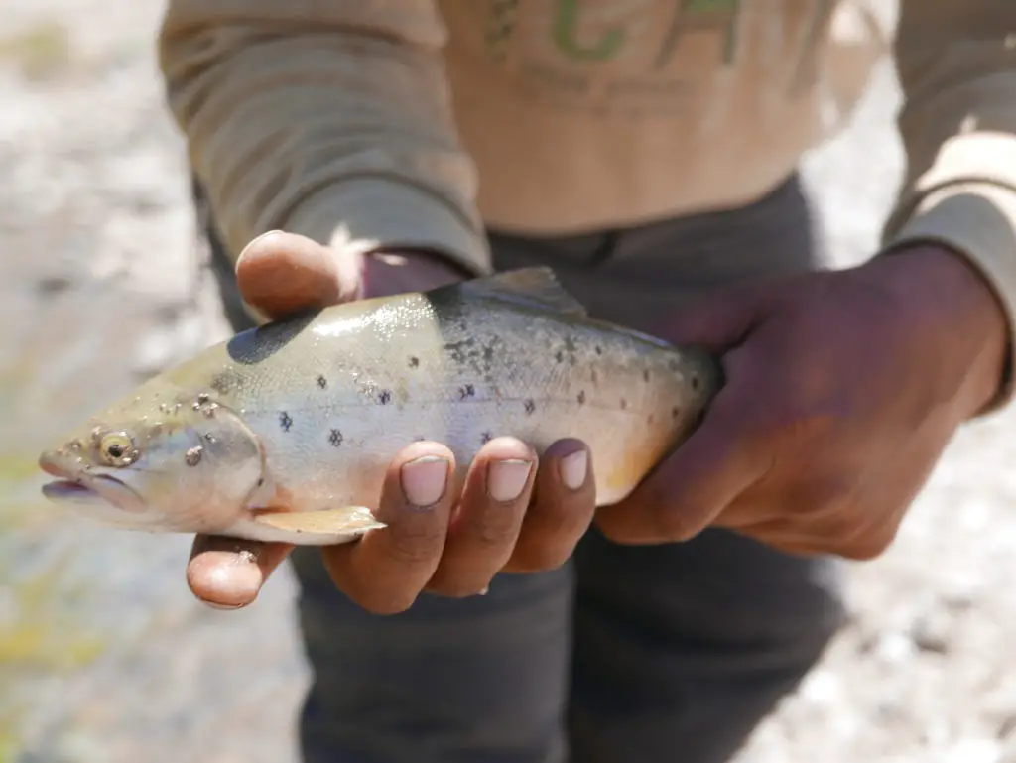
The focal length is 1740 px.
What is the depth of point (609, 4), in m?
0.881
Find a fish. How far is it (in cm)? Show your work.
Location: (369, 404)
Edge pixels: (44, 469), (714, 357)
Apparent span = sqrt((714 - 44)**2 + (469 - 357)**2) = 679 px
True span ~ 28.0 cm
Depth = focal length * true span / apparent span = 1740 * 28.0 / 679 = 71.8 cm
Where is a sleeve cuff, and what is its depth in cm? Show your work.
Location: (388, 222)
Edge pixels: (297, 206), (485, 241)
Apparent span = sqrt((485 - 297)**2 + (241 - 206)**2) = 191 px
True span ~ 8.5 cm
Depth = focal length * true span / apparent span = 1740 * 8.5 / 191 = 77.4 cm
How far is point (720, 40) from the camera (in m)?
0.908
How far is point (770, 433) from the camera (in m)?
0.771
